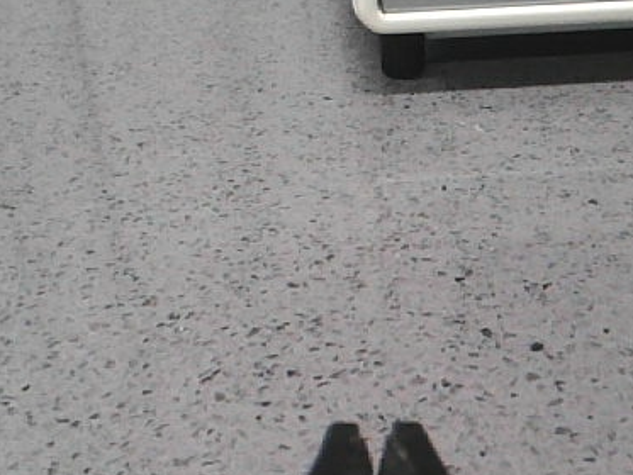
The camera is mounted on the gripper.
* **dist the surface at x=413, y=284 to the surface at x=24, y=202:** 13.1 cm
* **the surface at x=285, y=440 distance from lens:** 17.9 cm
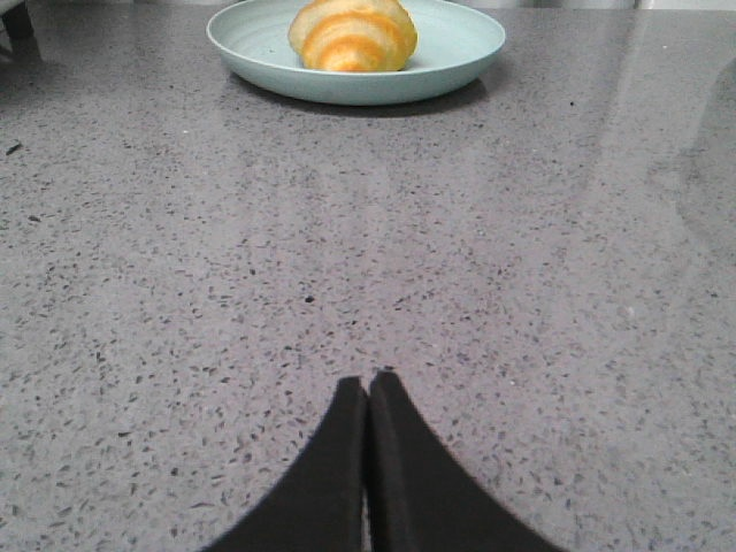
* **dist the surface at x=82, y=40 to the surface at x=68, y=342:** 33.8 cm
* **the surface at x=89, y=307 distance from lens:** 19.9 cm
